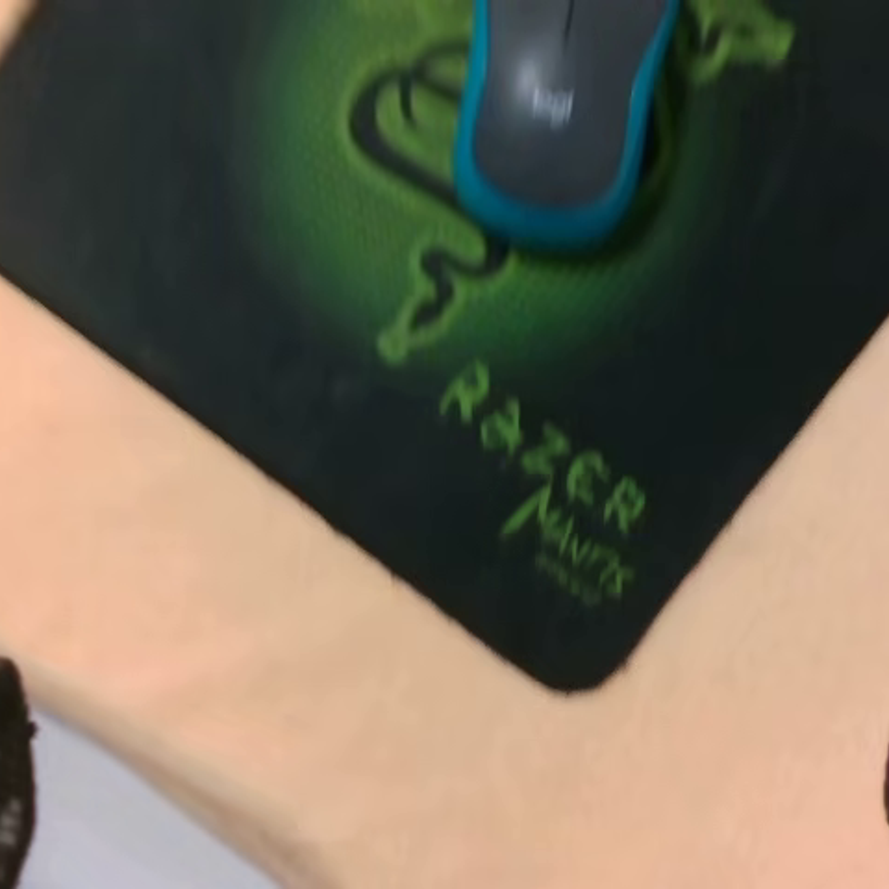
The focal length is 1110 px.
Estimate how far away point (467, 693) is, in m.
0.35
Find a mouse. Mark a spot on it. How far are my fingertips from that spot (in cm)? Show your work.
Where the fingertips would meet: at (457, 738), depth ≈ 12.0 cm
Mouse: at (562, 73), depth ≈ 30.8 cm
Forward = object depth - fingertip depth = 30.8 - 12.0 = 18.8 cm
Right of the fingertips ≈ 3.6 cm
Down from the fingertips ≈ -13.5 cm
Straight-line distance = √(forward² + right² + down²) = √(18.8² + 3.6² + (-13.5)²) = 23.4 cm
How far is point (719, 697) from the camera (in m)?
0.35
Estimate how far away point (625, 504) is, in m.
0.35
